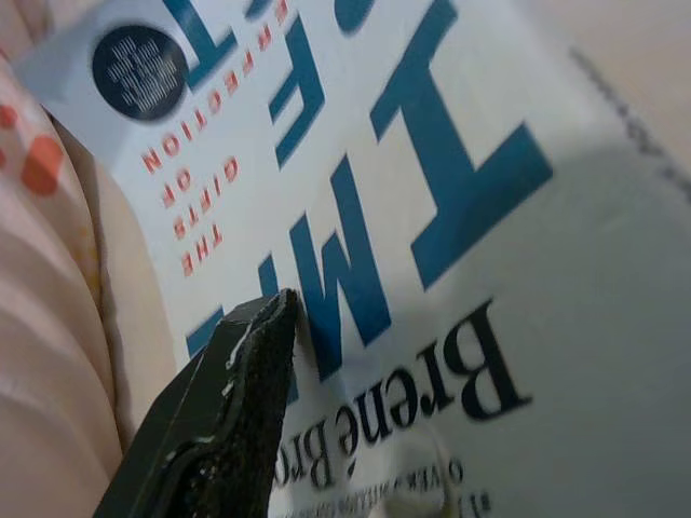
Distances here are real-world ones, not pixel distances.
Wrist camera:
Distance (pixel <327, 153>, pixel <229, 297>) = 53 millimetres.
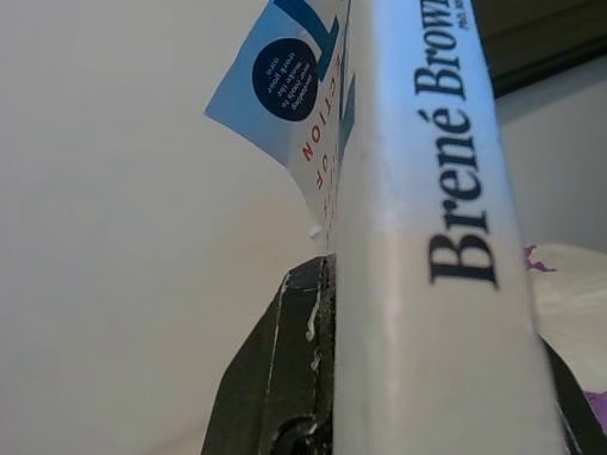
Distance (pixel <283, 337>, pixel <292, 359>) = 4 millimetres.
